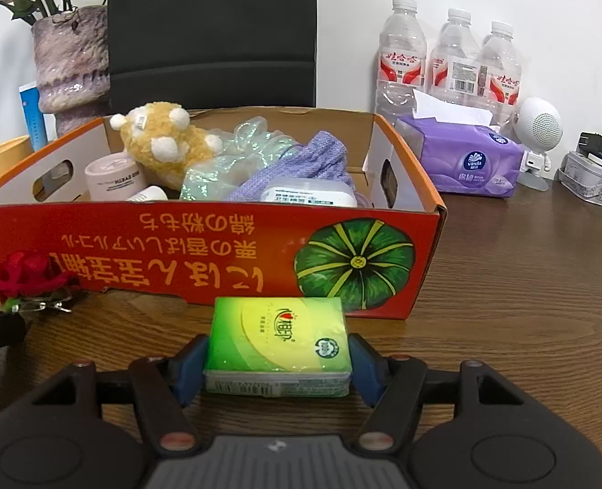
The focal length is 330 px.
| pixel (90, 11) distance from lens | 12.1 in |
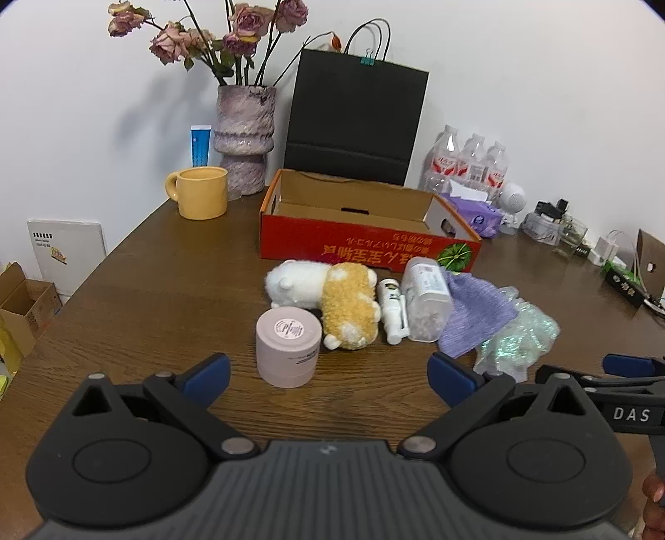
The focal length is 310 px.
| the pink jar near (288, 348) distance from lens | 9.3 in |
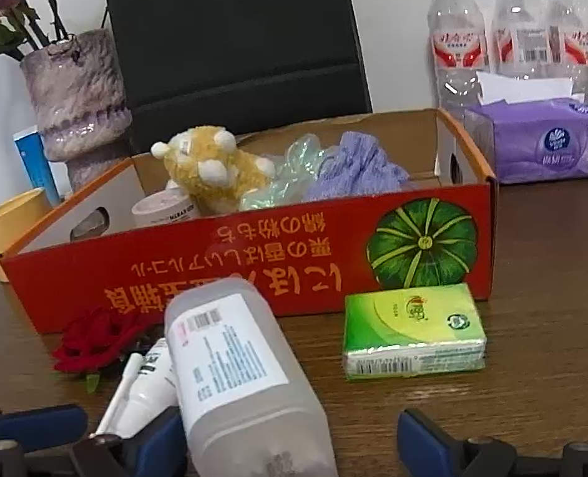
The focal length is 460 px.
| the green tissue pack near (412, 330) distance from lens | 8.1 in |
